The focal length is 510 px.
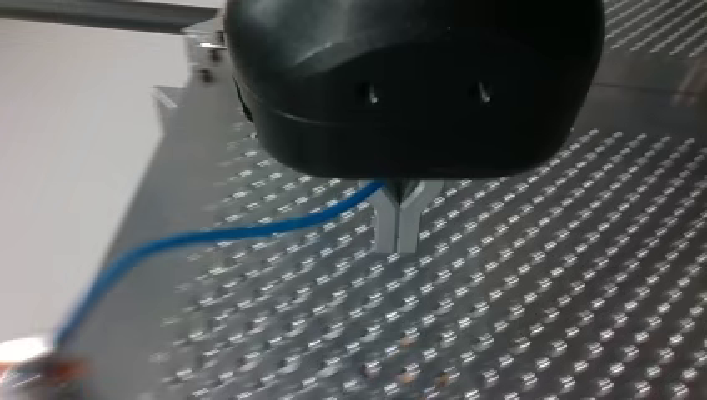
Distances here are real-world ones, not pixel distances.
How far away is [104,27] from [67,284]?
34.0cm

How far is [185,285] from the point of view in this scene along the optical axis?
279 mm

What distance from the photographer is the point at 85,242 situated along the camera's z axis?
1.023 feet

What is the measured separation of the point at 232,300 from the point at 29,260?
0.129 meters

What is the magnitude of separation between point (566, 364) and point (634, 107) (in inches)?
10.54

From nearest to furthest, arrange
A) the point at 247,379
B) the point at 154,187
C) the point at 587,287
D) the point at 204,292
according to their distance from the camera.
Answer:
the point at 247,379
the point at 204,292
the point at 587,287
the point at 154,187

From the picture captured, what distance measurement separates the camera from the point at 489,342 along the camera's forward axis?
27.2 cm

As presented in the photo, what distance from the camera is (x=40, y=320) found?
0.886ft

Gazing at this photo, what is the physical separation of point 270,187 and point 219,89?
0.117m

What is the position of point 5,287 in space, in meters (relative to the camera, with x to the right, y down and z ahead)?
(-0.197, 0.040, 0.283)

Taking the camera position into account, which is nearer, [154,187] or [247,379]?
[247,379]

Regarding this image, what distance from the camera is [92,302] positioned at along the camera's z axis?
0.880 ft

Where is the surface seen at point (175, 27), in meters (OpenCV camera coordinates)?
(-0.190, -0.196, 0.528)

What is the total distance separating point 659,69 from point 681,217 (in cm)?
20.0

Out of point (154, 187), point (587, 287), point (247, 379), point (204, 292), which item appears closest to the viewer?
point (247, 379)

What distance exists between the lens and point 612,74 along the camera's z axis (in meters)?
0.465

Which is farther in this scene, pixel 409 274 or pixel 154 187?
pixel 154 187

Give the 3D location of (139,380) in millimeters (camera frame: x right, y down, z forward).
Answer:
(-105, 79, 242)

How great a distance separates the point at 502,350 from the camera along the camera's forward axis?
10.59 inches

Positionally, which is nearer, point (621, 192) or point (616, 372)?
point (616, 372)

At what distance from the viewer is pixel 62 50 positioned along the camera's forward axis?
47.3 cm

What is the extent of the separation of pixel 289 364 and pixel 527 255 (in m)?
0.159

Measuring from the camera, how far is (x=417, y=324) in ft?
0.903
